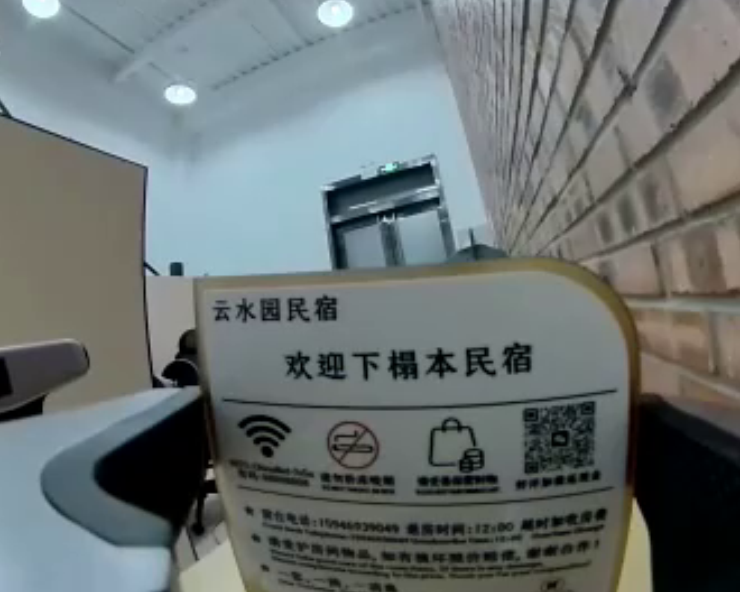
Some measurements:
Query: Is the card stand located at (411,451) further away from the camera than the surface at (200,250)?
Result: Nope
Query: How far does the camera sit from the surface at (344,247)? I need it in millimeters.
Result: The camera is 5098 mm from the surface at (344,247).
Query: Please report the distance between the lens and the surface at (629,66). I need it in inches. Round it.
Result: Approximately 7 in.
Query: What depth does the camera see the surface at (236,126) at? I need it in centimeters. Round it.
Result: Approximately 558 cm.
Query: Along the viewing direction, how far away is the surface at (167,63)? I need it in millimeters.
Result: Around 4642 mm.
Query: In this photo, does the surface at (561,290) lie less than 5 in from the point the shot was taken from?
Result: Yep
